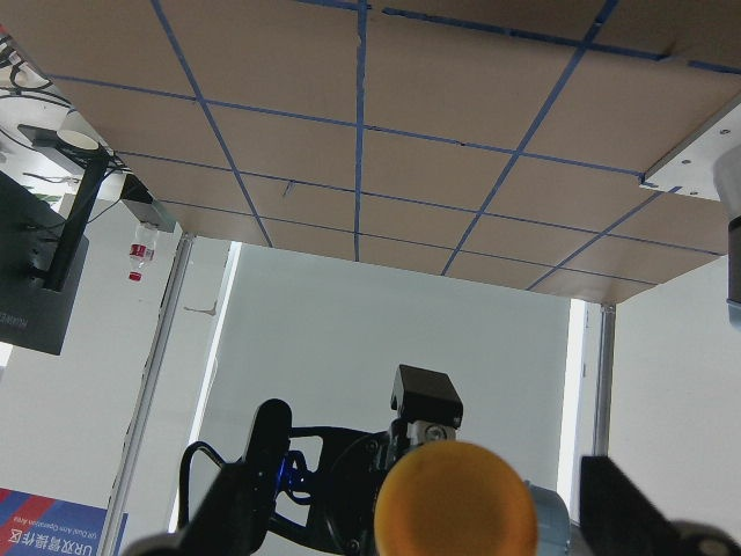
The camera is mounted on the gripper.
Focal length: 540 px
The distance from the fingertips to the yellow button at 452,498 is 0.014 m.
